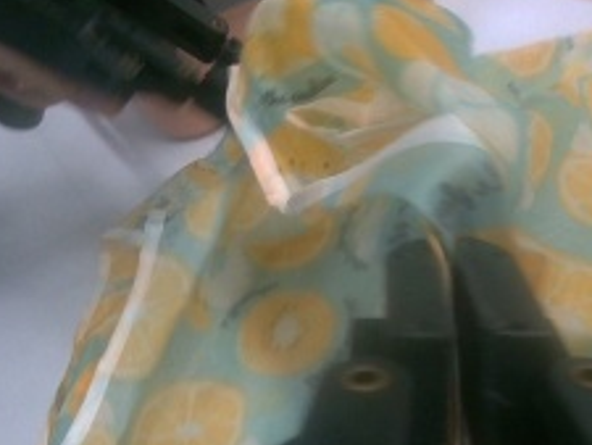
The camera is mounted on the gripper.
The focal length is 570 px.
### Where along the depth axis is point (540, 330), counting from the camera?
2.8 inches

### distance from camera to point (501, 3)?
17.8 inches

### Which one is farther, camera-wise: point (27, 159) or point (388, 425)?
Point (27, 159)

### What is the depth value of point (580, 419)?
2.2 inches

